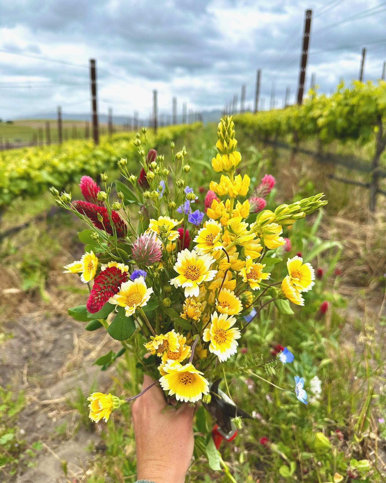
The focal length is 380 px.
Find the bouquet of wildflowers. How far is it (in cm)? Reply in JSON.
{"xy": [184, 271], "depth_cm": 42.5}
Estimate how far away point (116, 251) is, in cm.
45.6
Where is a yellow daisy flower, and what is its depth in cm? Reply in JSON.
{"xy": [222, 336], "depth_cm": 43.1}
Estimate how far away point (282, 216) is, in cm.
39.0
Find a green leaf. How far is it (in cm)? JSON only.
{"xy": [121, 326], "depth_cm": 42.4}
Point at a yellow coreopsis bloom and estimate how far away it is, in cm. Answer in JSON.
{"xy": [184, 381], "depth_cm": 41.9}
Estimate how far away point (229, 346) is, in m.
0.43
